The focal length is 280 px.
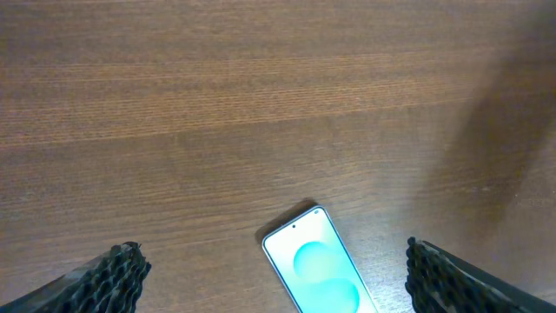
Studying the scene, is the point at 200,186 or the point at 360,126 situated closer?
the point at 200,186

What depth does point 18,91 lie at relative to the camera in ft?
0.75

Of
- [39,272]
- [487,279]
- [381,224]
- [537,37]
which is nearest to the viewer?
[487,279]

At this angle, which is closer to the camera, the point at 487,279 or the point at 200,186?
the point at 487,279

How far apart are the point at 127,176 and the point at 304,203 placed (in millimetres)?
164

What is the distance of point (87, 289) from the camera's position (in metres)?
0.07

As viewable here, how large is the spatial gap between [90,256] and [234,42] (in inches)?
8.98

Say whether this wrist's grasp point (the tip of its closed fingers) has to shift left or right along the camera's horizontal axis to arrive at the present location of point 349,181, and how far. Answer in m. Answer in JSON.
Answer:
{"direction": "right", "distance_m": 0.074}

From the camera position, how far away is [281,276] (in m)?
0.27

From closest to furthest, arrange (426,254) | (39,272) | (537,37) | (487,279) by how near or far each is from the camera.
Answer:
(487,279) → (426,254) → (39,272) → (537,37)

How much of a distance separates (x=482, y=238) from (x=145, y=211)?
368 millimetres

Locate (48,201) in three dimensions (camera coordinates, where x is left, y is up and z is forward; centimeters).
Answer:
(19.3, -3.7, 23.3)

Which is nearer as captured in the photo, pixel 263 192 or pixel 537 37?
pixel 263 192

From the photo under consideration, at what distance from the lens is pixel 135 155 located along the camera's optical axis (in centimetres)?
24.7

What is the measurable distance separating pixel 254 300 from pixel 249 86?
20.5 cm

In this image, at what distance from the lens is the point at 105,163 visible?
0.24m

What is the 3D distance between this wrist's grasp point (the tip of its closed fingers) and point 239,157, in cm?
17.8

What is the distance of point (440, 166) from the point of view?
0.31 meters

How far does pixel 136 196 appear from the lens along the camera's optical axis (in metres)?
0.25

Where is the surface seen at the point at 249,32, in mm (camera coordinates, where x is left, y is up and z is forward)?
(28, 118, 267)

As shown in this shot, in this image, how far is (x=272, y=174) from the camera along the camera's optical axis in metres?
0.27

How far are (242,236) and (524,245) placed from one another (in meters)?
0.34

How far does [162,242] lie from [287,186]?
0.12 meters

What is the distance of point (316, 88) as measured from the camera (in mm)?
282

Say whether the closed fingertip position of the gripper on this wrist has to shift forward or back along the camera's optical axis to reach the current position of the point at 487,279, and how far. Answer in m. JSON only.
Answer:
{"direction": "back", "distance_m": 0.028}

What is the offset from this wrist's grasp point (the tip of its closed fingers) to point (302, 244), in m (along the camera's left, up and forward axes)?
(-0.024, -0.050, 0.175)

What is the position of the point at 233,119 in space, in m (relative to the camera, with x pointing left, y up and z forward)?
(0.043, 0.035, 0.265)
